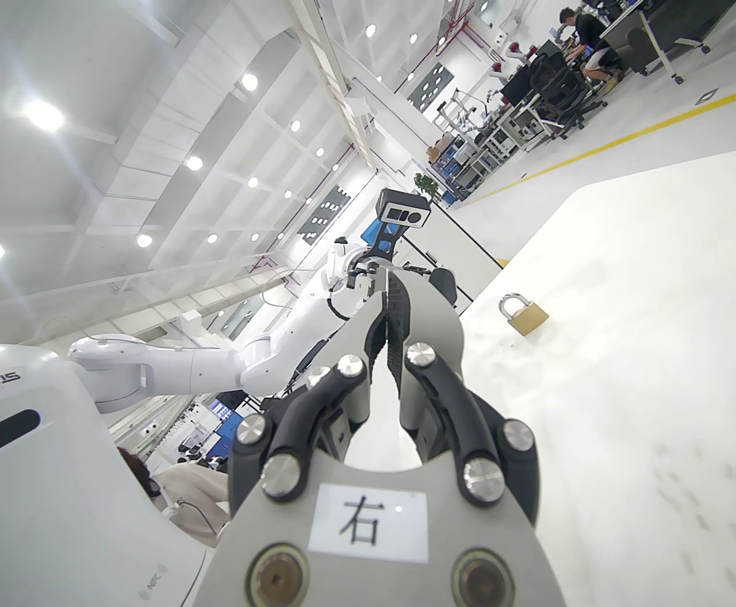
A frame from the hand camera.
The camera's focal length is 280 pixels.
With the camera turning leftward, would whatever is at the centre of the current view leave the shot later or earlier than the padlock? Later.
Is the padlock lost if only the right half of the frame is kept? No.
